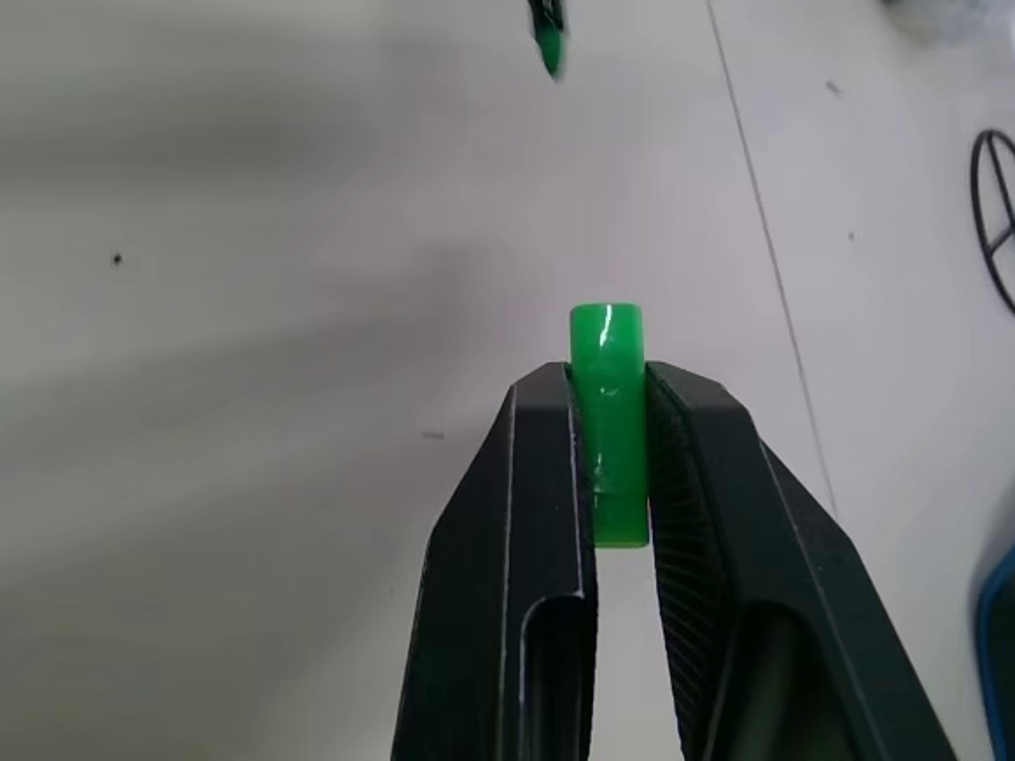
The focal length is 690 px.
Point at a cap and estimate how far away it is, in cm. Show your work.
Location: (608, 380)
Edges: (606, 303), (611, 546)
Apparent span = √((611 - 606)² + (546 - 303)²) = 243 px
Actual span ≈ 3.3 cm
Depth = focal length · actual span / apparent span = 690 · 3.3 / 243 = 9.4 cm
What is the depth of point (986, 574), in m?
0.382
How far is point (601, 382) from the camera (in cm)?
9.3
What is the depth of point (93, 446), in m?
0.125
